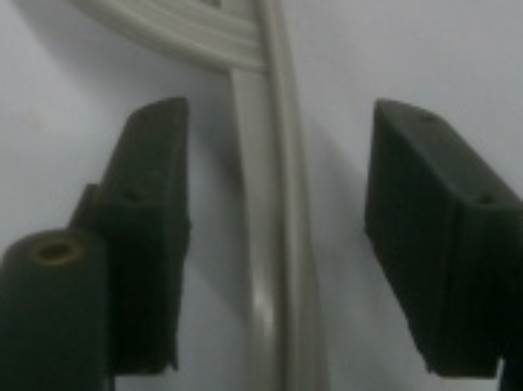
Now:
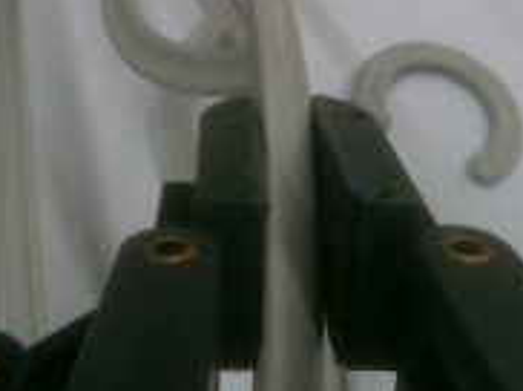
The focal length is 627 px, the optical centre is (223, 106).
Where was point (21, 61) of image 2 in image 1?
out of view
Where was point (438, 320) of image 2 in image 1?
on the gripper
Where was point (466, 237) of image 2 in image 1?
on the gripper
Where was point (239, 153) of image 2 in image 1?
on the gripper
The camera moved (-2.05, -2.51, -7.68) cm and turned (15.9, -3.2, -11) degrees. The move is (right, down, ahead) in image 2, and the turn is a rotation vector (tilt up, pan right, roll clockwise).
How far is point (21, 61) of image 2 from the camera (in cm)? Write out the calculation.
Match in image 1: out of view, so can't triangulate
Depth by eye ≈ 23.8 cm
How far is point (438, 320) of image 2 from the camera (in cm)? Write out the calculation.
Match in image 1: it moves with the camera, so can't triangulate
Depth by eye ≈ 6.2 cm
